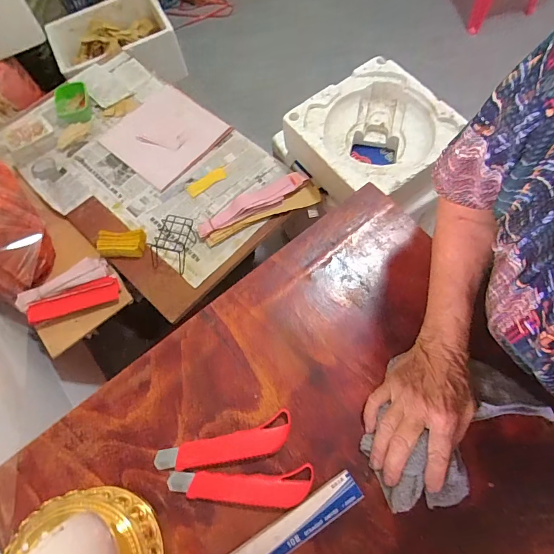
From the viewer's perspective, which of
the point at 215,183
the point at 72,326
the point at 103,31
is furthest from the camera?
the point at 103,31

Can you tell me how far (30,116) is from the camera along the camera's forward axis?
1.03 metres

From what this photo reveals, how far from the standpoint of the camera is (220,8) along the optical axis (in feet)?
6.15

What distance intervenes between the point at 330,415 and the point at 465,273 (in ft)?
0.70

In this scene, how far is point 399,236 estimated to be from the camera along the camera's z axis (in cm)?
49.7

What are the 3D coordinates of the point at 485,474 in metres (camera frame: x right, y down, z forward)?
(0.220, 0.209, 0.403)

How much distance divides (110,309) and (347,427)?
0.65m

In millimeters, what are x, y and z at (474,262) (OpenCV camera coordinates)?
(211, -15, 406)

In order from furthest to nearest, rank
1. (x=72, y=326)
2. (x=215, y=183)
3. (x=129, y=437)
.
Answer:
(x=215, y=183)
(x=72, y=326)
(x=129, y=437)

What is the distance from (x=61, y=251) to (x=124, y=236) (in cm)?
20.8

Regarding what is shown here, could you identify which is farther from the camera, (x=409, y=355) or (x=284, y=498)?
(x=409, y=355)

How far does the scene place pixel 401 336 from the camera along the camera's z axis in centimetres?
46.1

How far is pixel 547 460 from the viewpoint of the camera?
0.40 m

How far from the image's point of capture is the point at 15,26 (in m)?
1.11

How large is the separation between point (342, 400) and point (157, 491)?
0.733ft

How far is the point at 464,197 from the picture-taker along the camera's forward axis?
0.37 metres

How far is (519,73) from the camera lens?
0.781ft

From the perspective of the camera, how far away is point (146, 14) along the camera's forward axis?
1.40 metres

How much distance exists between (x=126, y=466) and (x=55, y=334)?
0.55 meters

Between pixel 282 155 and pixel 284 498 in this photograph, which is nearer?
pixel 284 498

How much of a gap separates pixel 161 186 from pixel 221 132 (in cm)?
21.9

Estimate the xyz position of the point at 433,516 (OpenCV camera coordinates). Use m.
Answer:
(0.161, 0.247, 0.393)
